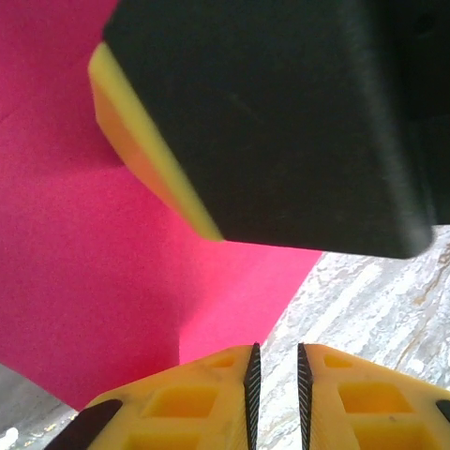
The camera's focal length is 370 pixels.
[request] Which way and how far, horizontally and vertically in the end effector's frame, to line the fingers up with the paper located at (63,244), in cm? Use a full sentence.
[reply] Aligning the claw with the paper located at (63,244) in the end effector's frame takes 5.1 cm left and 3.1 cm up.
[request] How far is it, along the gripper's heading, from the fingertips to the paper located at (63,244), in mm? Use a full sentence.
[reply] The forward distance from the fingertips along the gripper's axis to the paper located at (63,244) is 6 mm.
